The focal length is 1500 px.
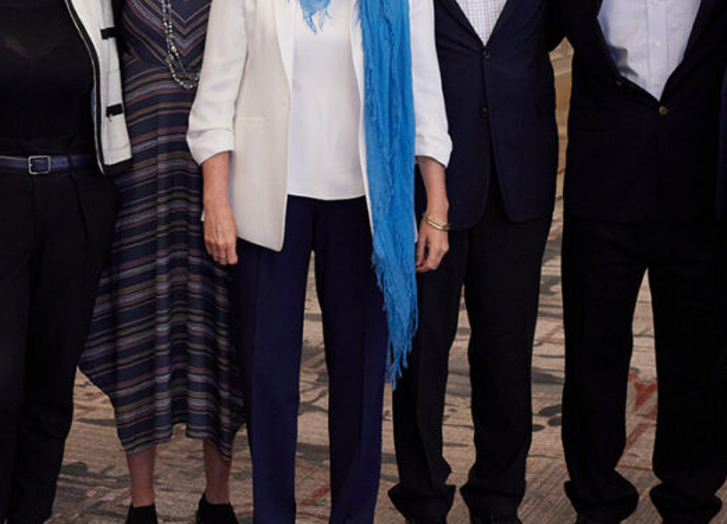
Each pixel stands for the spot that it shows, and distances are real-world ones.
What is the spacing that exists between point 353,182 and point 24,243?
68cm

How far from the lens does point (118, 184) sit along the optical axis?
10.3 ft

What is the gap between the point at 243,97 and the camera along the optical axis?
2.99 meters

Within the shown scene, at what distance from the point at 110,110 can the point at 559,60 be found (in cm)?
862

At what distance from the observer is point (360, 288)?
3072 mm

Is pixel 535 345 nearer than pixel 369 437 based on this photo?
No

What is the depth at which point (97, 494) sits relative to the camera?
12.4 feet

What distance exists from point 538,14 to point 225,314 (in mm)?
930

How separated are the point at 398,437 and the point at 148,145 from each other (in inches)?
33.6

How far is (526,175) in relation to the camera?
319 centimetres

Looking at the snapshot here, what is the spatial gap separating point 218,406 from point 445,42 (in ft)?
3.08

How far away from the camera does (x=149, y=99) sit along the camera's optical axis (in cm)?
311

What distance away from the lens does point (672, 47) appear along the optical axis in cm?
313

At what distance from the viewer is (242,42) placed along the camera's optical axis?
2.96m

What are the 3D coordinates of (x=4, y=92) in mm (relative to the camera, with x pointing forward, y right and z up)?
(2911, -710, 335)

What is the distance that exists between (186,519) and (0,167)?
107 centimetres

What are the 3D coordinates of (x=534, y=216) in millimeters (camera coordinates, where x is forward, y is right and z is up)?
(3232, 364, 99)

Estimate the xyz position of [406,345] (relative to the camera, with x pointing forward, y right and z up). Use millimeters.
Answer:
(3057, 86, -168)

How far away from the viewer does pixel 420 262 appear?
122 inches
